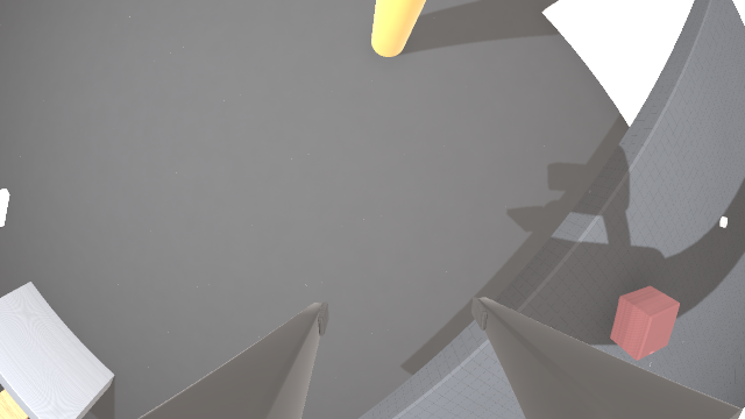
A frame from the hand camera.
(1) Test item: indicate whether pixel <494, 360> is located left or right of the gripper.
Solution: right
(2) What's the camera's distance to the cube (meters)?
Solution: 0.153
(3) pointing at the cube: required horizontal and vertical move
[meters] Count right and down as positive.
Solution: [+0.169, +0.035]
(4) Is my end effector aligned on pixel <446, 356> inside 0.04 m?
Solution: no
(5) How much space is there between your fingertips and pixel <709, 233> (meters)?
Solution: 0.301
